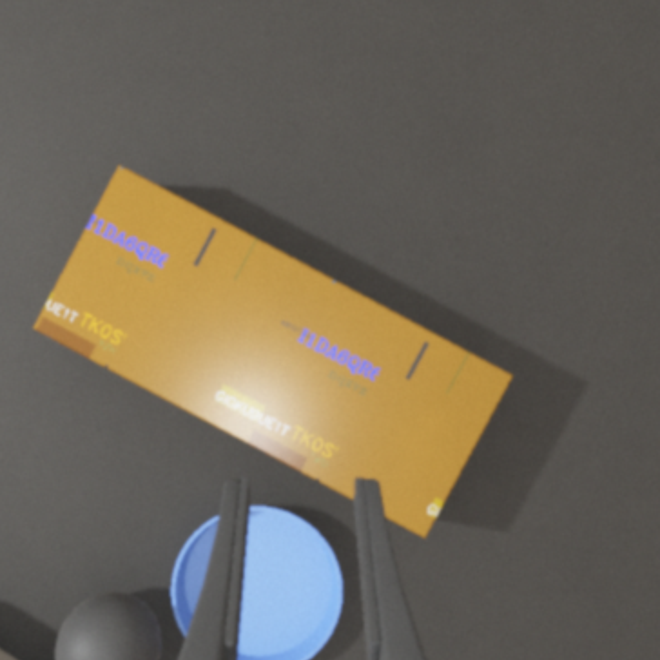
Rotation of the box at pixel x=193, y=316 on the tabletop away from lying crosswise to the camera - 28°
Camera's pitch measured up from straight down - 2°
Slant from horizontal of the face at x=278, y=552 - 0°
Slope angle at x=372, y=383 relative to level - 0°
